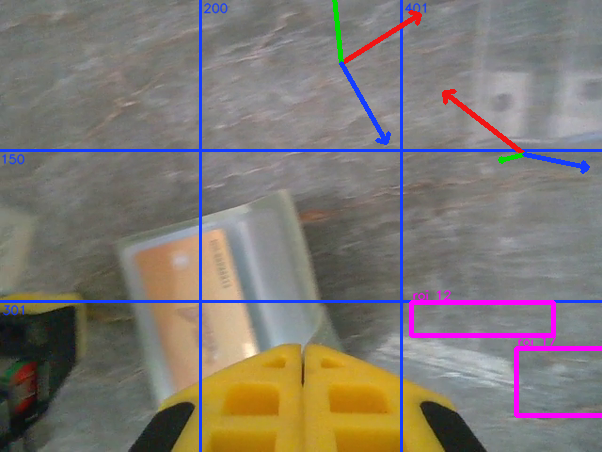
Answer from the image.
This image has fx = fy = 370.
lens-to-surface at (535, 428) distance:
6.5 inches
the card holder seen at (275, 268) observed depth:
7.0 inches
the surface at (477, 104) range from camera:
6.2 inches
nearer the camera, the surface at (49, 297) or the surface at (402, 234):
The surface at (402, 234)
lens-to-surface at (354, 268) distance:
7.1 inches
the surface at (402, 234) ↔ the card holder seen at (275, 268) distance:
2.5 inches
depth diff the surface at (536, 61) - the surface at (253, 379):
3.0 inches
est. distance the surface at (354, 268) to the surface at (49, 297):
7.0 inches
